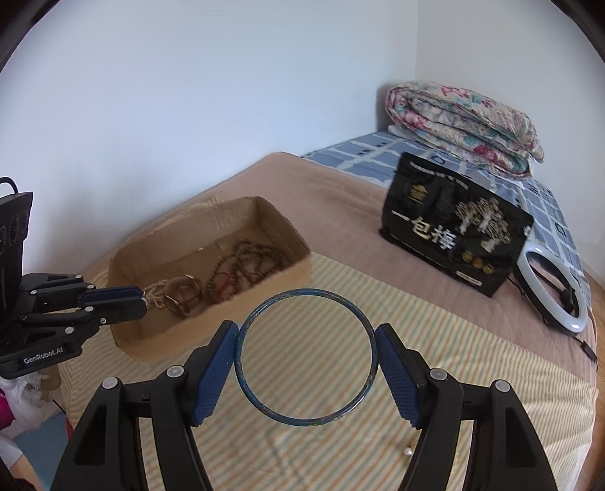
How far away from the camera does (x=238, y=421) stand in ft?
0.617

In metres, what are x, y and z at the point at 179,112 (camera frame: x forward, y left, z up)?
(0.399, 0.255, 0.282)

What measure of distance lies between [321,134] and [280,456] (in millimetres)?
850

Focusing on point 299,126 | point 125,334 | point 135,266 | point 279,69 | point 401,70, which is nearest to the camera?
point 125,334

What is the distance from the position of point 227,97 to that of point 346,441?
0.644m

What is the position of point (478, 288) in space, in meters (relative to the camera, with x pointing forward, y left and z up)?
(0.303, -0.278, -0.064)

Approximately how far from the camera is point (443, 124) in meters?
0.811

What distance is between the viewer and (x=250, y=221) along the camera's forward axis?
1.311ft

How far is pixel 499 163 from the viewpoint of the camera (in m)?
0.715

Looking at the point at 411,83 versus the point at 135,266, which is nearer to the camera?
the point at 135,266

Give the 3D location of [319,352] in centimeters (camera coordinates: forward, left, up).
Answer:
(25.0, -1.9, -11.8)

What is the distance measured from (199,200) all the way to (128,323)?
1.065 feet

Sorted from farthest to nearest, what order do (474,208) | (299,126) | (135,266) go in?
(299,126) > (135,266) > (474,208)

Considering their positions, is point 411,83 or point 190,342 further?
point 411,83

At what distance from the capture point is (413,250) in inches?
14.80

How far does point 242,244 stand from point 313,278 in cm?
12.7

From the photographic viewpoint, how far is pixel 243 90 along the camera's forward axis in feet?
1.584

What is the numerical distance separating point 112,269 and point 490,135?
1.222 meters

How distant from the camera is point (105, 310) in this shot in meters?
0.125

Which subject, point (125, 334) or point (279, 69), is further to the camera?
point (279, 69)

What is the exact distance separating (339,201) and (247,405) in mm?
404

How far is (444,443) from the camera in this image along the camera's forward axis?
0.037 meters

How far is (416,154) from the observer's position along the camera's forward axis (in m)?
0.799
